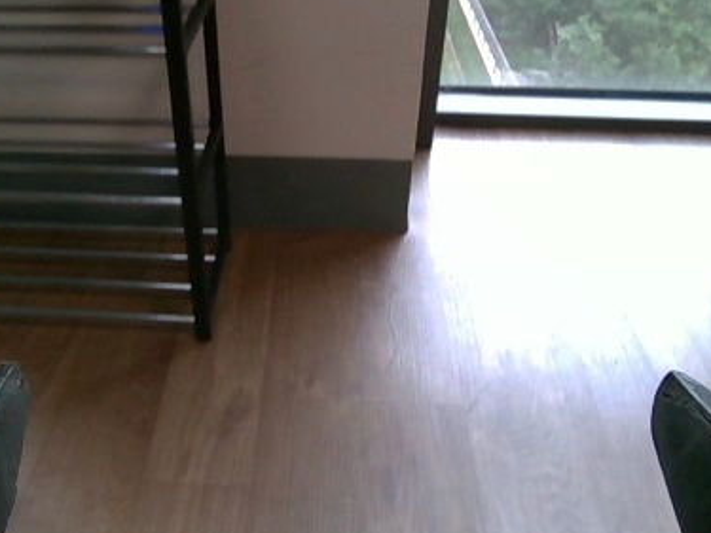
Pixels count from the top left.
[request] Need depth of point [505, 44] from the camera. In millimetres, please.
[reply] 1321 mm
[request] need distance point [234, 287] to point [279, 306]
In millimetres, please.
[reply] 68 mm
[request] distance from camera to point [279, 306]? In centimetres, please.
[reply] 90.5 cm
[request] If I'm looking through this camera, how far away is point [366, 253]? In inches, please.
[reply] 39.6 in
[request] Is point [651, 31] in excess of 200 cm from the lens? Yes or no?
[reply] no
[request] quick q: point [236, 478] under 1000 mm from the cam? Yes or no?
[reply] yes
